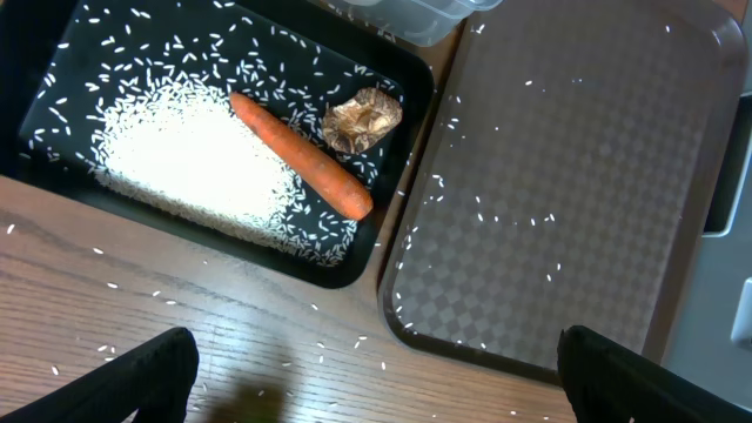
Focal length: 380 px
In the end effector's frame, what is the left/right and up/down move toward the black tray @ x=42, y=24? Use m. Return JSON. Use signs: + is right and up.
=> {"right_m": -0.227, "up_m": 0.074}
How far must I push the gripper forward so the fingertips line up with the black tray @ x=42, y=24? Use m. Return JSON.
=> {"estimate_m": 0.215}
